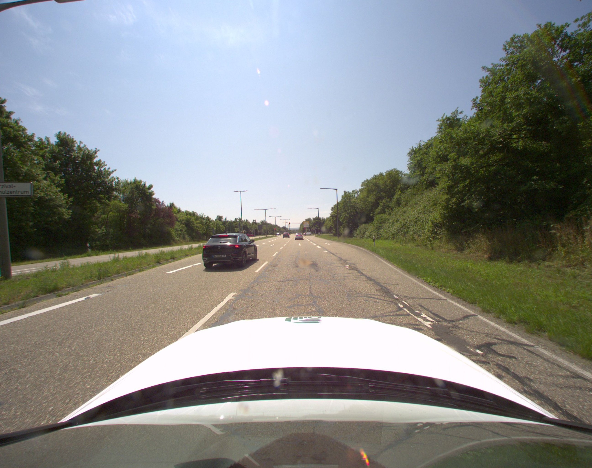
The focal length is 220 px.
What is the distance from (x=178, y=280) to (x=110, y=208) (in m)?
31.5

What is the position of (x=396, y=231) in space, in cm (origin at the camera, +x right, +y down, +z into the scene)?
(1043, -15, 2403)

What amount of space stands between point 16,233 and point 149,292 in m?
25.5

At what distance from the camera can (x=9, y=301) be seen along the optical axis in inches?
193

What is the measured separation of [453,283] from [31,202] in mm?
28848

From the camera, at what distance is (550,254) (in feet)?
26.8

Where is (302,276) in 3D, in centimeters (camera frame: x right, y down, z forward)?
(7, 149, 770)

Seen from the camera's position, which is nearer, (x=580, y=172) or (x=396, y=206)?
(x=580, y=172)

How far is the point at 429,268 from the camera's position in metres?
7.68

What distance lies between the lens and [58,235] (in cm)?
2293

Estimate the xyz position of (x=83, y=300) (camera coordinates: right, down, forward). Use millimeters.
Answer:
(-5089, 1583, 5208)

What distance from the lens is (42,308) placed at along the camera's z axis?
472 centimetres

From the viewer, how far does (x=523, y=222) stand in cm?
971

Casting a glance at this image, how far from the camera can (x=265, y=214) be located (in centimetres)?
6924

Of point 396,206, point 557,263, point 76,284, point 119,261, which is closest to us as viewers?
point 76,284

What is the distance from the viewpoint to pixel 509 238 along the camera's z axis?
10099mm

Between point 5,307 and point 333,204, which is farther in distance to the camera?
point 333,204

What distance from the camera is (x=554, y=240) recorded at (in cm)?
803

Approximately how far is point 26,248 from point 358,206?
46.0m

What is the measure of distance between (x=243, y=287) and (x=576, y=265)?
34.5 feet

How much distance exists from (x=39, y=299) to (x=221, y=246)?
4826 mm

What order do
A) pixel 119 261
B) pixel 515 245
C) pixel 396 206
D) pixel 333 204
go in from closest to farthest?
pixel 515 245
pixel 119 261
pixel 396 206
pixel 333 204

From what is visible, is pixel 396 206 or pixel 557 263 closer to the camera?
pixel 557 263
